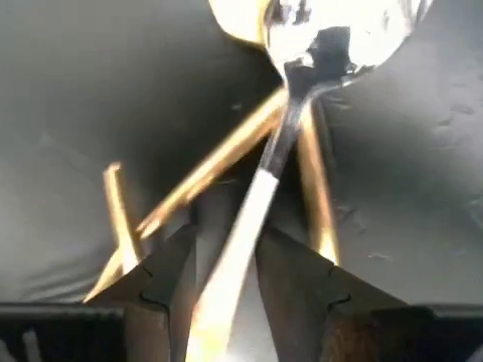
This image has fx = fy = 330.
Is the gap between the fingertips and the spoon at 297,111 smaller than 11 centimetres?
Yes

